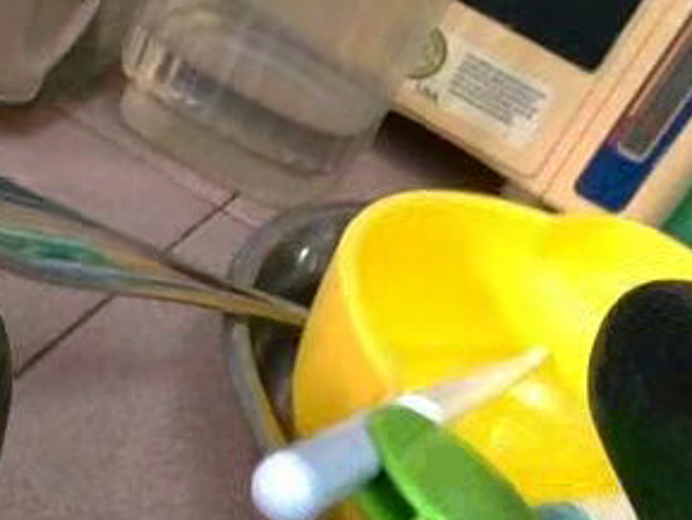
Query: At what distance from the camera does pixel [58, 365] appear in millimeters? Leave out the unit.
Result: 198
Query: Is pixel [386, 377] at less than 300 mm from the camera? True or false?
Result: true
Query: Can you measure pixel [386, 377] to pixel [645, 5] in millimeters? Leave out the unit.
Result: 205
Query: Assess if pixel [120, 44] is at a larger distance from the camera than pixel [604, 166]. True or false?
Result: false
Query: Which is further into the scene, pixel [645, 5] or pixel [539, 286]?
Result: pixel [645, 5]
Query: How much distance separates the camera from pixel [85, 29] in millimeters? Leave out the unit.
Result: 261
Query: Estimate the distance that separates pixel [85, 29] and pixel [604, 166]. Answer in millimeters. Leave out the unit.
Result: 174
